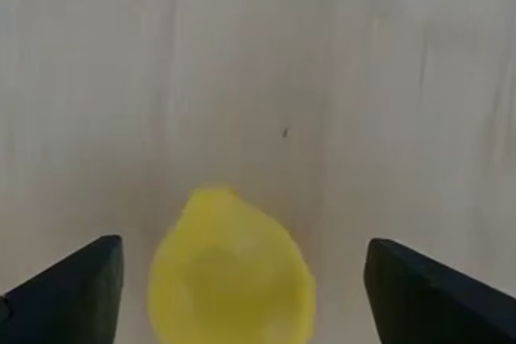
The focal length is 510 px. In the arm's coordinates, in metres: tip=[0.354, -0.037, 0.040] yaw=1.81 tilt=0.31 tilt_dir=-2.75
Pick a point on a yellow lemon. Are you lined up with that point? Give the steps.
Yellow lemon: at (230, 279)
Going straight down, the gripper lands at: (241, 260)
Error right in the image ≈ -0.002 m
Error up in the image ≈ -0.004 m
Image right, in the arm's axes = (cos(yaw), sin(yaw)) = (cos(1.81), sin(1.81)) = (-0.237, 0.972)
Image up, in the arm's axes = (-sin(yaw), cos(yaw)) = (-0.972, -0.237)
Move = error right * image right + error up * image up = -0.002 * (-0.237, 0.972) + (-0.004) * (-0.972, -0.237) = (0.004, -0.001) m
New position = tip + move = (0.354, -0.037) + (0.004, -0.001) = (0.358, -0.038) m
Distance to move = sqrt(0.004^2 + (-0.001)^2) = 0.004 m
Lined up (within 0.02 m)? 0.004 < 0.02, so yes
